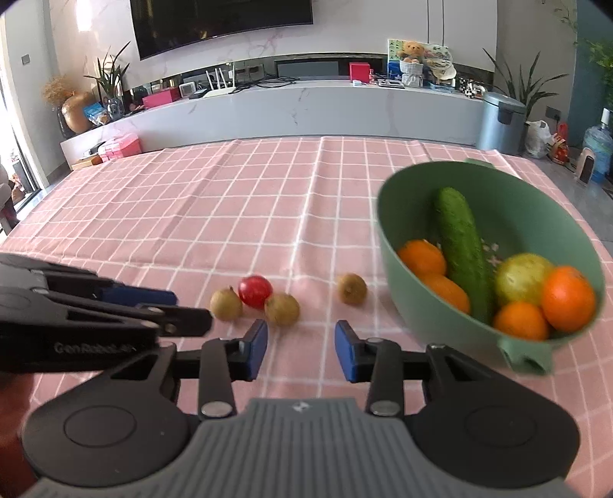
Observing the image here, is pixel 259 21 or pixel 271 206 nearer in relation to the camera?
pixel 271 206

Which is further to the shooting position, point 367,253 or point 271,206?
point 271,206

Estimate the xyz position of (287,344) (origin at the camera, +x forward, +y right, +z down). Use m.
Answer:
(0.201, -0.011, 0.062)

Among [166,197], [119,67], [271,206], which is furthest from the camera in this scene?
[119,67]

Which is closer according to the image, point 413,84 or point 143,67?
point 413,84

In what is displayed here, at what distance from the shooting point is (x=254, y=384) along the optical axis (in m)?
0.180

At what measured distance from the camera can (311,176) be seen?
14.96 inches

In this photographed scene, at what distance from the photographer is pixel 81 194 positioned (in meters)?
0.454

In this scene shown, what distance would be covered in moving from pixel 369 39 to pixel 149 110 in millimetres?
1453

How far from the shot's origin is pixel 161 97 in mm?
1555

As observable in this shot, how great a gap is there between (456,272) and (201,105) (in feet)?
5.708

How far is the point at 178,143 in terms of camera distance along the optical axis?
5.457 feet

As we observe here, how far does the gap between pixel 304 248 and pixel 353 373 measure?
0.183 metres

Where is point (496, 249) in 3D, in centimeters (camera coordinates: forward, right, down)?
(24.2, 19.6, -1.0)

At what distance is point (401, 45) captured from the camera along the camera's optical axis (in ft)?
4.130

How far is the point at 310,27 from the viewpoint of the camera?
1277 mm

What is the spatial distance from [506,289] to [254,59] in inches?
73.67

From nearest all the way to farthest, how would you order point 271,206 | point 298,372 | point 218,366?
1. point 218,366
2. point 298,372
3. point 271,206

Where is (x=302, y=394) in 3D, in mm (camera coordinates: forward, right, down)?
(173, 0, 89)

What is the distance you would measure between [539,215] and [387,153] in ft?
0.900

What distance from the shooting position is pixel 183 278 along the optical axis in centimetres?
25.8

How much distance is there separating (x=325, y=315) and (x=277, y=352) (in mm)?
46

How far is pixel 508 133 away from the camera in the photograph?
1.020m
